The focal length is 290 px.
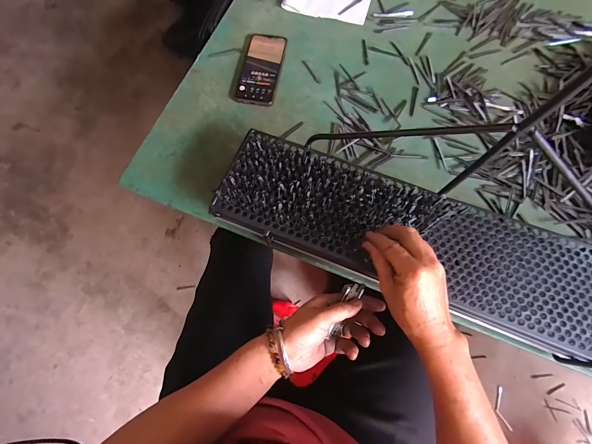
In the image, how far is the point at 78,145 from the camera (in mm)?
1304

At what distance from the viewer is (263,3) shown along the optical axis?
24.51 inches

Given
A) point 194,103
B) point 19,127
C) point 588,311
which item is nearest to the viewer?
point 588,311

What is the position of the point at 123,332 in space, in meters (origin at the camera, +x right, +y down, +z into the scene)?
(-0.606, 0.387, 1.016)

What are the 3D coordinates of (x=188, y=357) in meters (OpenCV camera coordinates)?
(-0.177, 0.224, 0.477)

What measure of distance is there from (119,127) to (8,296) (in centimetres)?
77.2

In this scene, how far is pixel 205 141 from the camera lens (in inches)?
20.33

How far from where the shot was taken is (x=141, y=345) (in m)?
1.015

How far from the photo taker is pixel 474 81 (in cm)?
54.7

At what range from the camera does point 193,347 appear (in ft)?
1.594

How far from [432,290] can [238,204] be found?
0.869 ft

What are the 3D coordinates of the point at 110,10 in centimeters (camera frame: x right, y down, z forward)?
(-96.8, -110.4, 151.2)

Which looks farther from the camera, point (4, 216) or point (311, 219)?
point (4, 216)

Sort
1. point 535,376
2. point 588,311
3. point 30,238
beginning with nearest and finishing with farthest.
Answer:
point 588,311 → point 535,376 → point 30,238

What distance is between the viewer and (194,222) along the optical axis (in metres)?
1.130

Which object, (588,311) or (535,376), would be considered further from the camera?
(535,376)

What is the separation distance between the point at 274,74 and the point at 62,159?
4.081 feet

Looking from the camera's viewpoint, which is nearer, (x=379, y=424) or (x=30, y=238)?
(x=379, y=424)

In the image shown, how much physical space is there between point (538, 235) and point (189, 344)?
54.8 cm

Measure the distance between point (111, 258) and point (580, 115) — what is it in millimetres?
1386

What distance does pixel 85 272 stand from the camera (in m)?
1.087

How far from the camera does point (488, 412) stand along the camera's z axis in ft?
0.907

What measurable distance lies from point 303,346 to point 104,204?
3.617 feet
